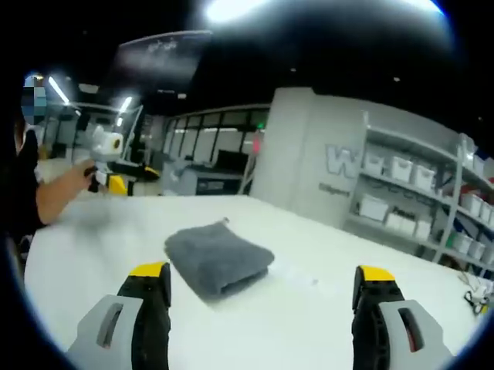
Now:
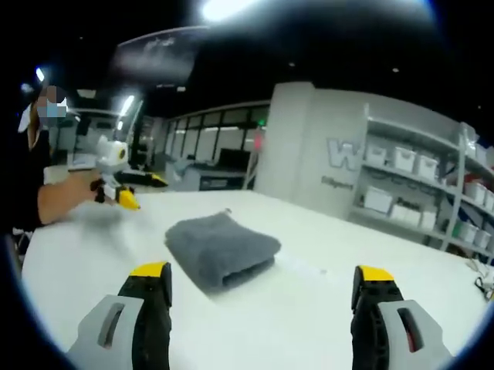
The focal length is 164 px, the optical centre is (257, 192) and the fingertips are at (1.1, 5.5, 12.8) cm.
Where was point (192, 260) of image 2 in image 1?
[192, 268]
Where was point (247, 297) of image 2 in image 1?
[244, 306]
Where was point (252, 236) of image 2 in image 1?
[248, 247]
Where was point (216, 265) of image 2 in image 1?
[214, 274]
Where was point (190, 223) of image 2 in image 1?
[190, 231]
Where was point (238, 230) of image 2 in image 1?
[236, 240]
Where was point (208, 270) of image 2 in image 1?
[207, 280]
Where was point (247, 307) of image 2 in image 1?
[243, 314]
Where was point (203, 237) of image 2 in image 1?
[203, 246]
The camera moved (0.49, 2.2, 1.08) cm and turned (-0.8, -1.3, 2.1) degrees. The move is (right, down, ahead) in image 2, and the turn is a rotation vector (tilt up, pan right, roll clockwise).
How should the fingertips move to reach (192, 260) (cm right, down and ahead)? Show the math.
Same point in image 1: (192, 268)
Lens distortion: too large to triangulate
Depth ~ 23.2 cm
Right of the camera ~ -10.4 cm
Down from the camera ~ 10.8 cm
From the fingertips = (right, down, depth) - fingertips = (-10.4, 10.8, 23.2) - (1.1, 5.5, 12.8) = (-11.5, 5.3, 10.4) cm
Between the fingers? no
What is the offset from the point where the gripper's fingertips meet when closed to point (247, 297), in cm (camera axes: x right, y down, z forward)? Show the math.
Same point in image 1: (244, 306)
Lens distortion: too large to triangulate
Depth ~ 21.4 cm
Right of the camera ~ -1.6 cm
Down from the camera ~ 16.2 cm
From the fingertips = (right, down, depth) - fingertips = (-1.6, 16.2, 21.4) - (1.1, 5.5, 12.8) = (-2.7, 10.7, 8.6) cm
Between the fingers? no
